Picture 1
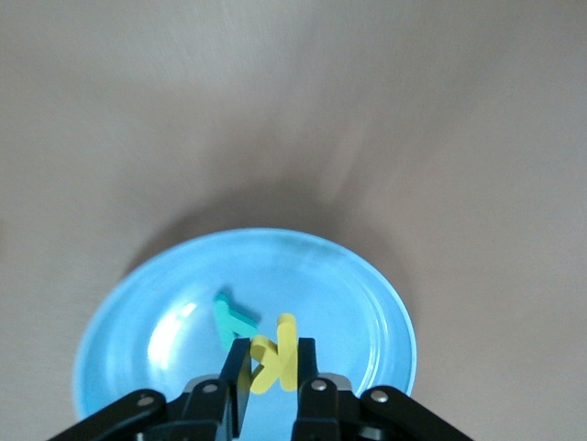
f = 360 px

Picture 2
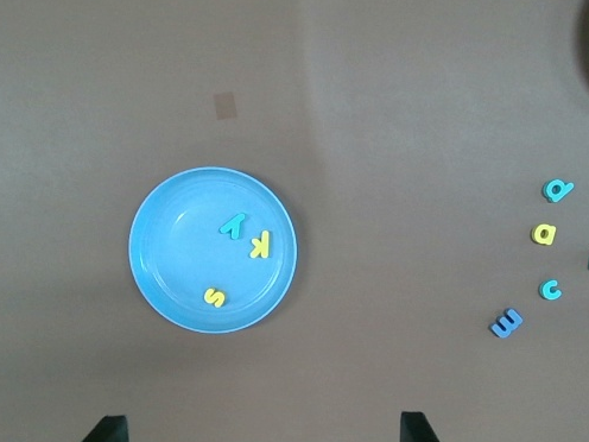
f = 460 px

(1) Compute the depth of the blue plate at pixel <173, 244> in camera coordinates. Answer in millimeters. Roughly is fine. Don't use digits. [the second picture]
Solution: five hundred sixty millimetres
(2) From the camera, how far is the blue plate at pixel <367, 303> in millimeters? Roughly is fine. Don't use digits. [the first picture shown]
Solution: two hundred nineteen millimetres
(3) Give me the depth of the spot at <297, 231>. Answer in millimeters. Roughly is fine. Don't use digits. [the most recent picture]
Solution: five hundred sixty-six millimetres
